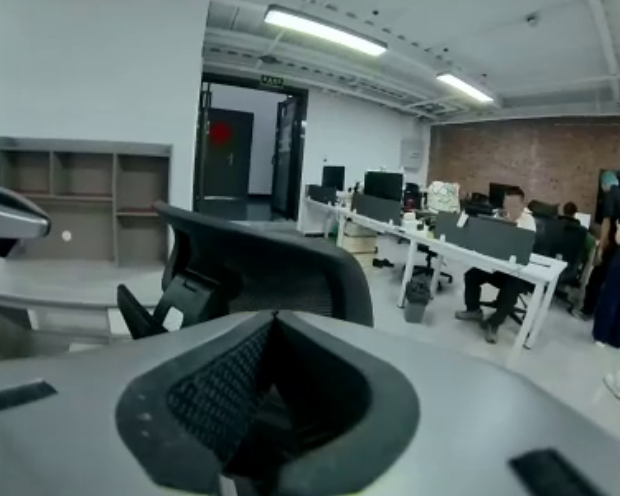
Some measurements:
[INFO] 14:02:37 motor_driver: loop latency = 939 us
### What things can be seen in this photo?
There are office chairs, white desks with dark dividers, monitors, a shelf unit, a doorway, a bin, ceiling lights and some people.

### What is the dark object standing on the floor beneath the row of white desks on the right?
A waste bin

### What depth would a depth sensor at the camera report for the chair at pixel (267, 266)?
0.28 m

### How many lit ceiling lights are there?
Two

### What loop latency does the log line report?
The log line reports a loop latency of 939 us.

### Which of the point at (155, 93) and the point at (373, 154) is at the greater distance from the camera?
the point at (373, 154)

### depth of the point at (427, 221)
2.38 m

